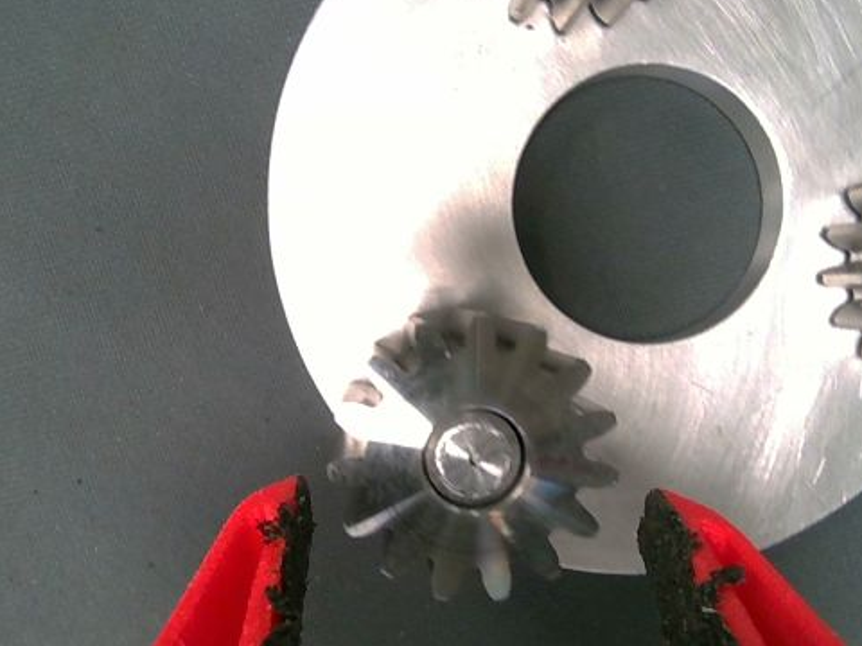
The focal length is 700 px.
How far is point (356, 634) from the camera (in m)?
0.135
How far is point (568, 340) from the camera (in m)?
0.130
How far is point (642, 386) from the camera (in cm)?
13.1
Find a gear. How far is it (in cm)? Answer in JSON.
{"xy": [466, 462], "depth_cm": 9.1}
